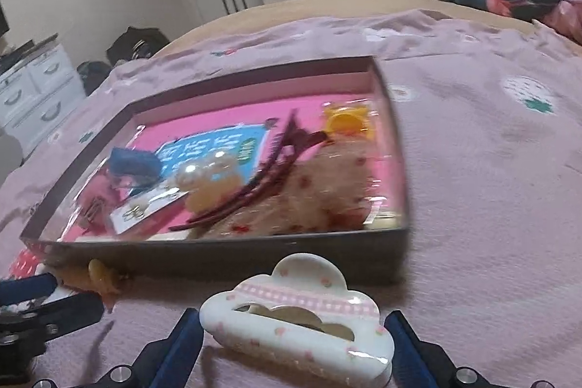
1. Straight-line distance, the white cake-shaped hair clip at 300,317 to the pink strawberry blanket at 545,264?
Roughly 0.13 m in a straight line.
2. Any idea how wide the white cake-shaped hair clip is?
I'd put it at 0.04 m.
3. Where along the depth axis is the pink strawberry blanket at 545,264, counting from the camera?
It's 0.11 m away.
